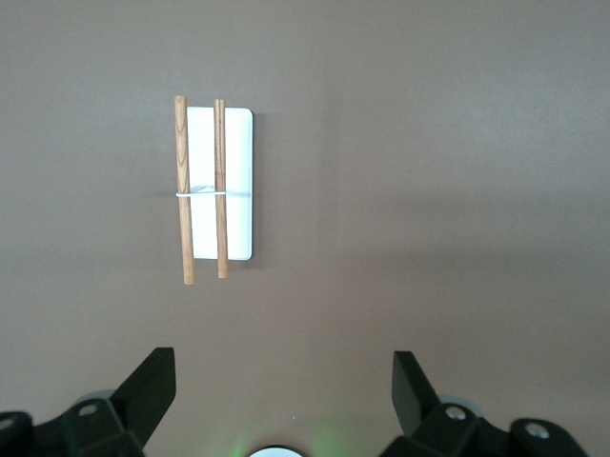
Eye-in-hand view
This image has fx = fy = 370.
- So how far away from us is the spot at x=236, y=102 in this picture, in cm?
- 56.8 cm
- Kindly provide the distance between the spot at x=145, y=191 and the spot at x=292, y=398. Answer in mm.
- 442 mm
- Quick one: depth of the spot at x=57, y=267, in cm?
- 62.9 cm
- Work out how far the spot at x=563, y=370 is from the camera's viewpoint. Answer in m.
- 0.637 m
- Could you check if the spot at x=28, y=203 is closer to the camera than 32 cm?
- no
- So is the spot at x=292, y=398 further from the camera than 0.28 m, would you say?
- yes
